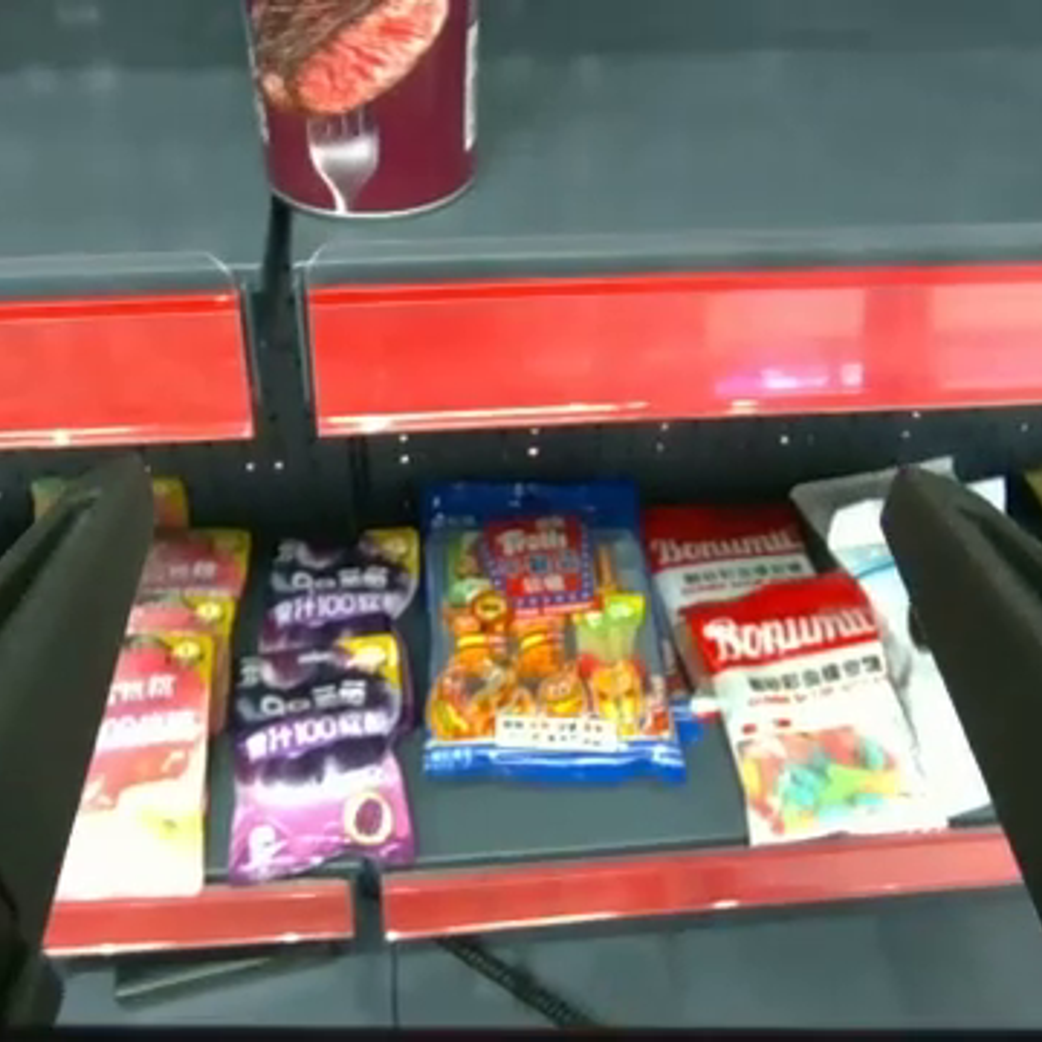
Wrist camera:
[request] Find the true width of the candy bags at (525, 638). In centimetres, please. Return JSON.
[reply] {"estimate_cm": 15.0}
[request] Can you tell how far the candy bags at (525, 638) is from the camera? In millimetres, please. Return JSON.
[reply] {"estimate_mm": 631}
